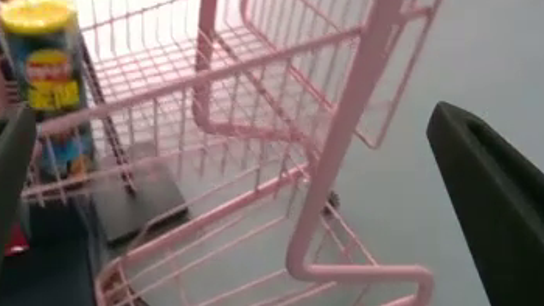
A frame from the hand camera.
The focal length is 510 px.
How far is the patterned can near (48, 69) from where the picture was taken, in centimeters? Estimated at 43.7 cm.
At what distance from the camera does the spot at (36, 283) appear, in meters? Somewhere near 1.007 m.
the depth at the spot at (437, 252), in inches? Somewhere near 48.0 in.
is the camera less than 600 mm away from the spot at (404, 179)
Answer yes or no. No.
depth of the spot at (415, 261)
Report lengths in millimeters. Estimated at 1201 mm.
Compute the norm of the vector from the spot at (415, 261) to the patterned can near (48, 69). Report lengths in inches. ~38.3 in
